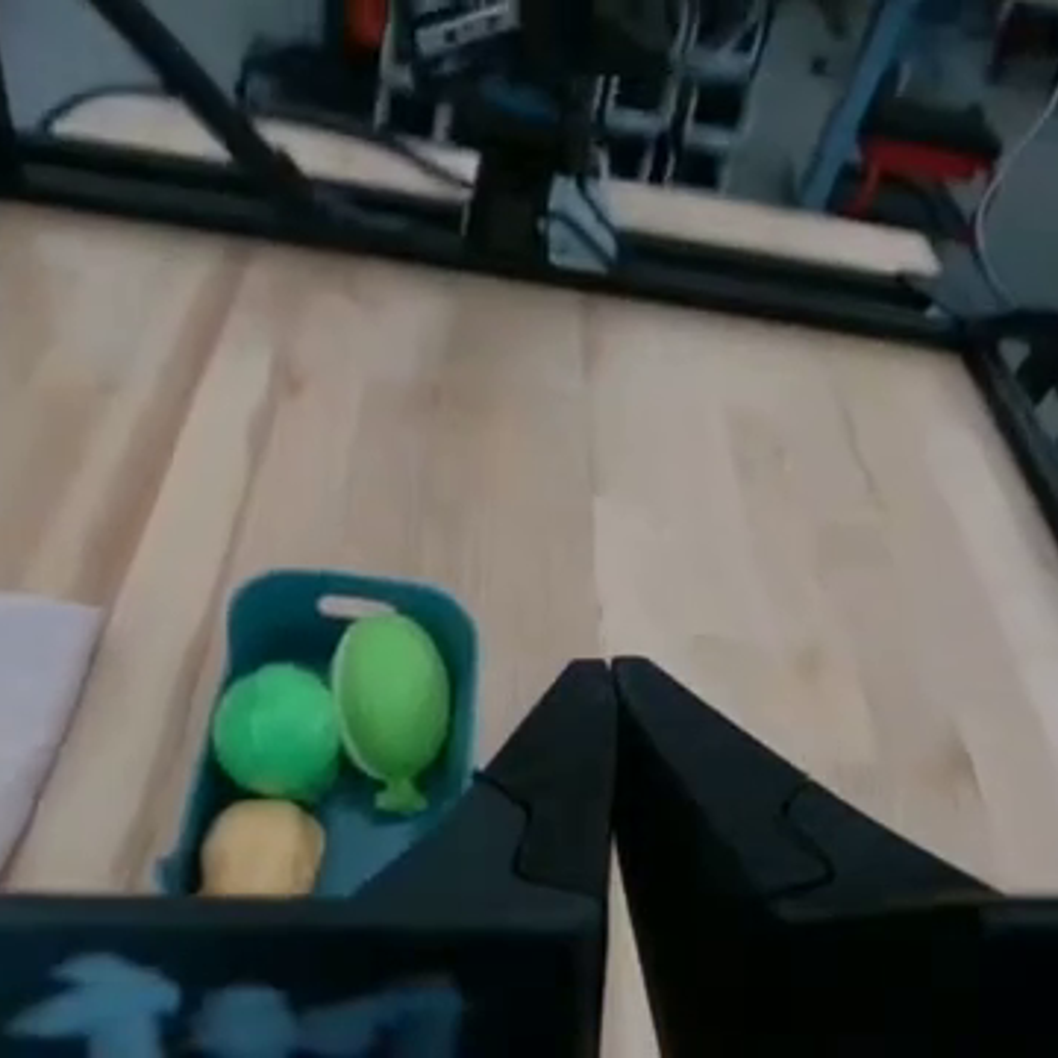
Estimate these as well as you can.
Question: Is the green ball at column 277, row 715 over 23 mm across?
Answer: Yes

Question: Does the green ball at column 277, row 715 have to move left or right to be centred horizontally in the picture?
Answer: Right

